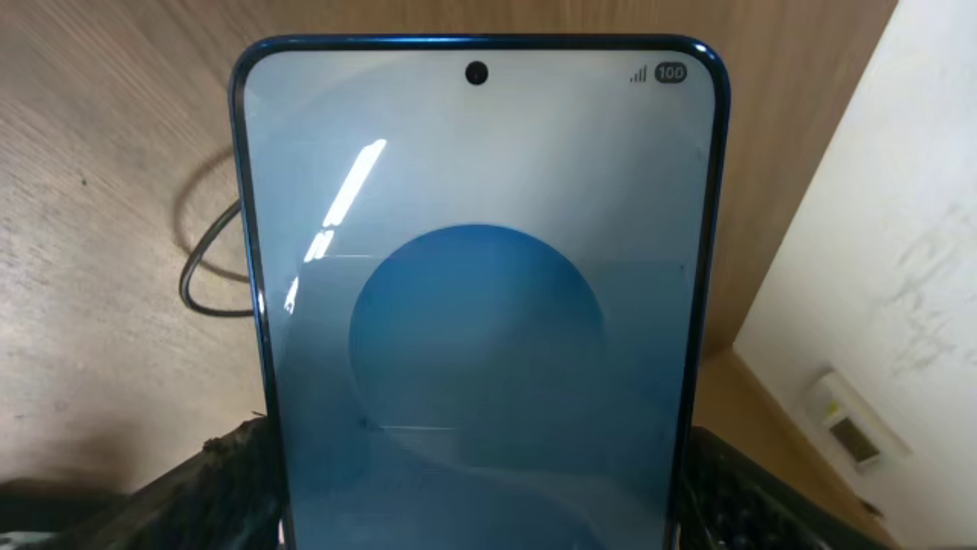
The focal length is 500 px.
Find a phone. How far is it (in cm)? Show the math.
Position in the image: (480, 170)
Edges: (254, 292), (706, 292)
Size in the image = 706 - 254 = 452 px
True size: about 7.6 cm
Depth = focal length * true size / size in the image = 500 * 7.6 / 452 = 8.4 cm
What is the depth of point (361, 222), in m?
0.081
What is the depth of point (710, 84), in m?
0.073
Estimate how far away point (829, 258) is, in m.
0.550
